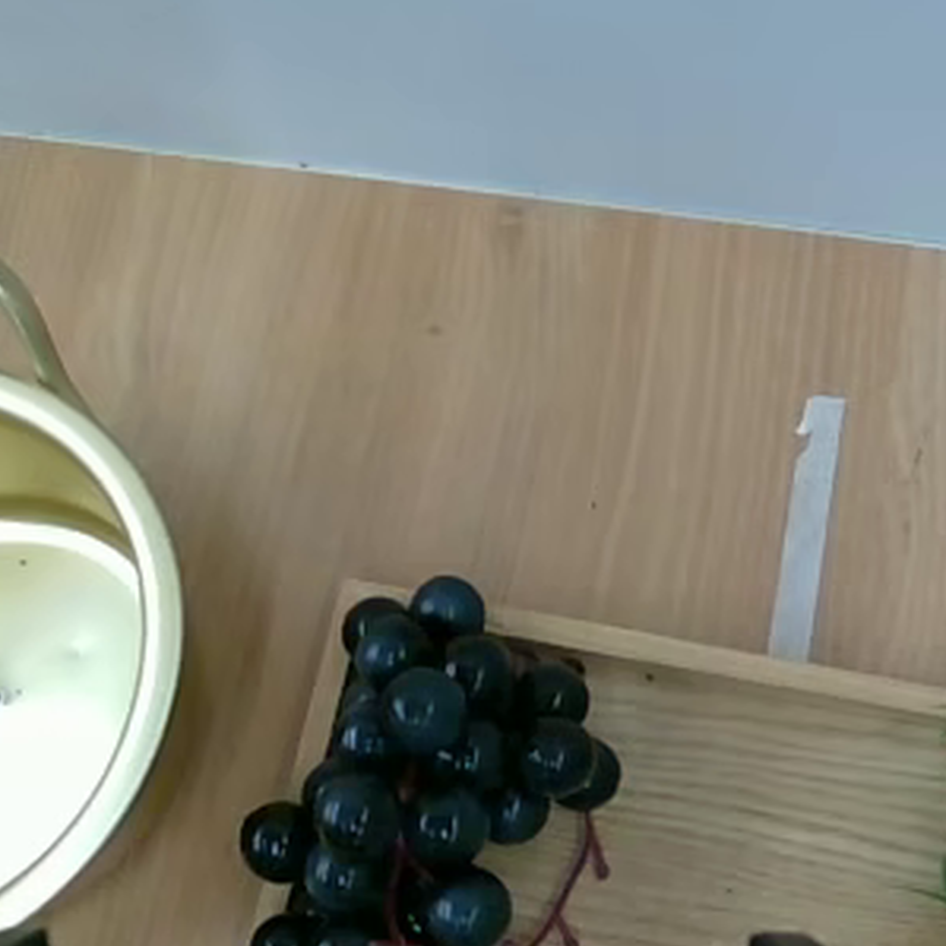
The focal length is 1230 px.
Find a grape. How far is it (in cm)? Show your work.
Position in the image: (276, 833)
Endpoints: (276, 802), (276, 881)
Apparent size = 881 − 802 = 79 px
Physical size ≈ 2.0 cm
Distance = focal length × physical size ÷ apparent size = 1230 × 2.0 ÷ 79 = 31.1 cm
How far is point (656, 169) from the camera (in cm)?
39.3
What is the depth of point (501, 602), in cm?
38.1
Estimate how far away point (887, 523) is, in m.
0.376
